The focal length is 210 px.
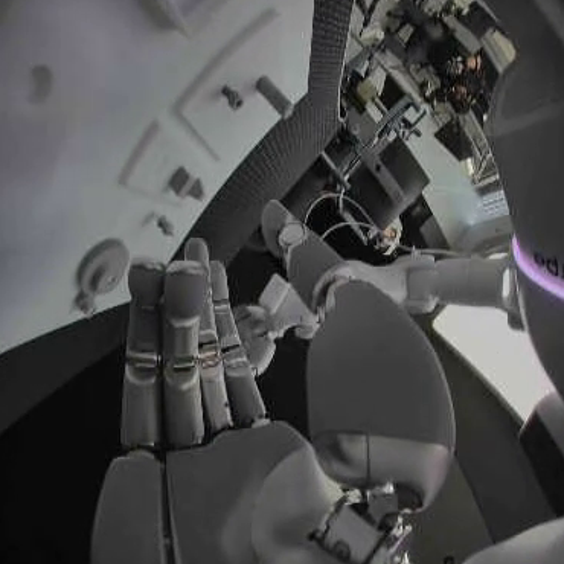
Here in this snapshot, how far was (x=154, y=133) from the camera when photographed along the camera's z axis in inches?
5.25

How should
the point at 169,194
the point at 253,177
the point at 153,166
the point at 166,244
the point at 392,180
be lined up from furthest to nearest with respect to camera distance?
the point at 392,180 → the point at 253,177 → the point at 166,244 → the point at 169,194 → the point at 153,166

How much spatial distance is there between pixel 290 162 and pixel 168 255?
334mm

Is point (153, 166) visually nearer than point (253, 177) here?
Yes

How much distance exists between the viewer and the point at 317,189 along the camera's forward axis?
4.562ft

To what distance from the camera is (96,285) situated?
0.546 feet

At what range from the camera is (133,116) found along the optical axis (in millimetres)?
106

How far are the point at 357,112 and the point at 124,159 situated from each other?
1.38 meters

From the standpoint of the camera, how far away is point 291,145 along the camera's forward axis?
399mm

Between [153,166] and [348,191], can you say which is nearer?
[153,166]

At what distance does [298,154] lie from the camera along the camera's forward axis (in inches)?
18.59

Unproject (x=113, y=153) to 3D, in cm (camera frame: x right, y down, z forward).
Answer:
(-12.3, -8.1, 11.1)

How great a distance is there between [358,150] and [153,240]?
44.33 inches

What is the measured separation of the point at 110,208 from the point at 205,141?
11.0 centimetres

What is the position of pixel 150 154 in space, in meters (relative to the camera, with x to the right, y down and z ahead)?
(-0.112, -0.092, 0.144)

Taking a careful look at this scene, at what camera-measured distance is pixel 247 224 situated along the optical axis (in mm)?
574

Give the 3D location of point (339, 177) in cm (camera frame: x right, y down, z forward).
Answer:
(32.4, -47.6, 109.0)

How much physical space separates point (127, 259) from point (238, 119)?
18.1 cm

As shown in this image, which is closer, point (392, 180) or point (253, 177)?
point (253, 177)

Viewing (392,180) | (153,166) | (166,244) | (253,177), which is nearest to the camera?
(153,166)

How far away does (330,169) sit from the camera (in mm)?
1112

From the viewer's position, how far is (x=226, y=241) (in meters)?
0.52

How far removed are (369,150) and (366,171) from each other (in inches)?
4.24
